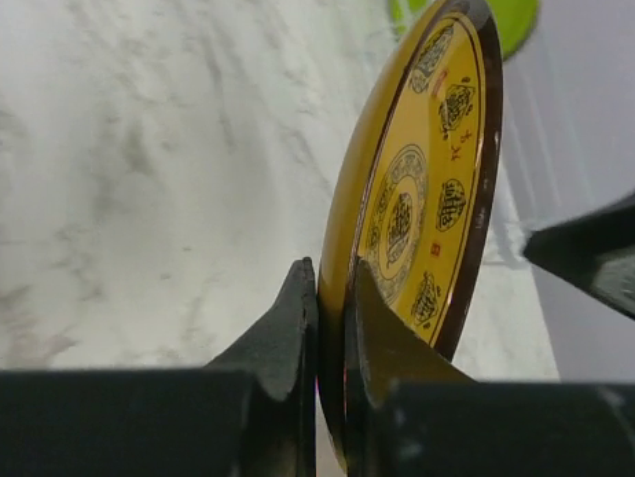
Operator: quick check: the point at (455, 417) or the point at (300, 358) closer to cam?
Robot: the point at (455, 417)
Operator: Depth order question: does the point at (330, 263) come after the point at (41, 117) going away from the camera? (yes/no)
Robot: no
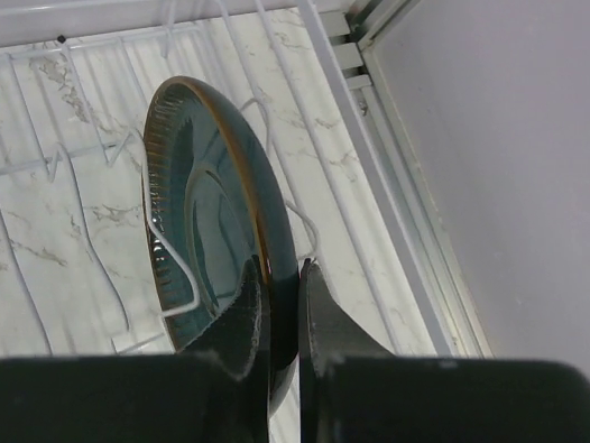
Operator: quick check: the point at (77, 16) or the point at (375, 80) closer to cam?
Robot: the point at (77, 16)
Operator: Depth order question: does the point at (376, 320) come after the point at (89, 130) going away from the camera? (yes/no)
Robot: yes
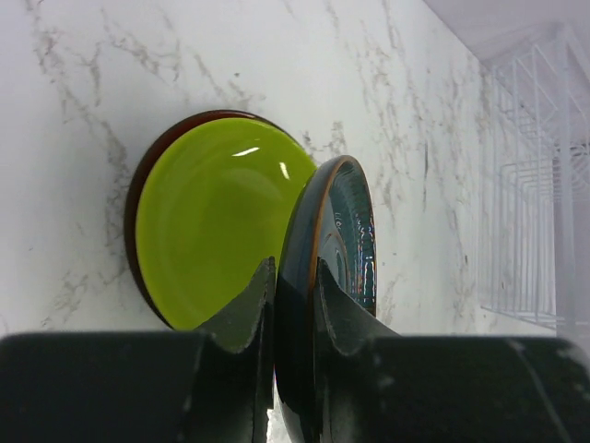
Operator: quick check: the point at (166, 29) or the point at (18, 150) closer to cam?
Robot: the point at (18, 150)
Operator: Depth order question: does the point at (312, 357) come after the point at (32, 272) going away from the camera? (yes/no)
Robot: no
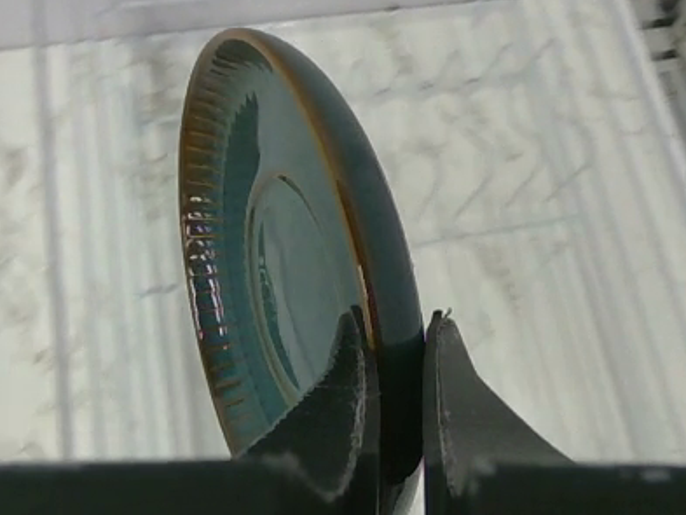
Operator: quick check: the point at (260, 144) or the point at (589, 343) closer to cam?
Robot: the point at (260, 144)
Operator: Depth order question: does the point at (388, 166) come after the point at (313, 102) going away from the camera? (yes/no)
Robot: yes
